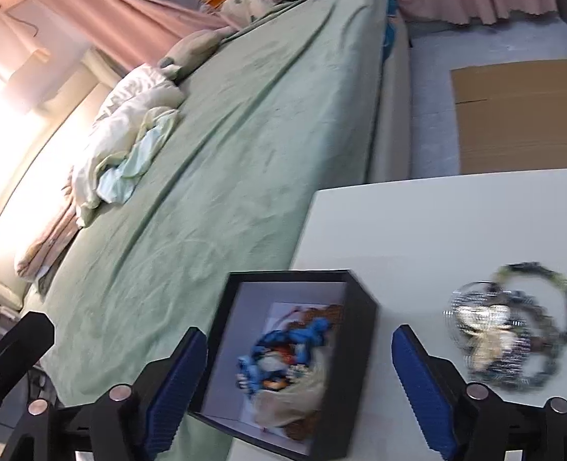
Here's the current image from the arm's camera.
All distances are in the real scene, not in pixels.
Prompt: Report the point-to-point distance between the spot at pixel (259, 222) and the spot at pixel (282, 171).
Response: I get 8.5 centimetres.

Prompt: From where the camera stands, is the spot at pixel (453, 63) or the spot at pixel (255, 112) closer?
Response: The spot at pixel (255, 112) is in front.

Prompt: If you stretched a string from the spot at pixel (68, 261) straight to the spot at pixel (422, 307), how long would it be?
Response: The distance is about 121.6 centimetres.

